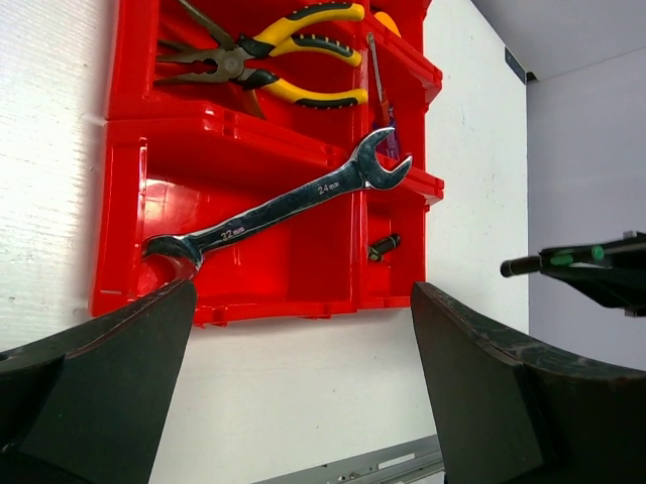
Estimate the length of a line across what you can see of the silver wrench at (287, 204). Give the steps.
True span: about 17.0 cm
Edges: (170, 261), (378, 162)
Apparent span = sqrt((378 - 170)^2 + (261 - 162)^2) = 230 px
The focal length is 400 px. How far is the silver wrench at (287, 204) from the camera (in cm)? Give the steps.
Distance from the camera = focal length * true span / apparent span = 400 * 17.0 / 230 = 29.6 cm
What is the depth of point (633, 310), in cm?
34.3
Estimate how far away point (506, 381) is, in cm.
7.5
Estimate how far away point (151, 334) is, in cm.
11.3
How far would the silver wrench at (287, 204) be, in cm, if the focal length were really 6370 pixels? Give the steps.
Distance from the camera = focal length * true span / apparent span = 6370 * 17.0 / 230 = 470.8 cm
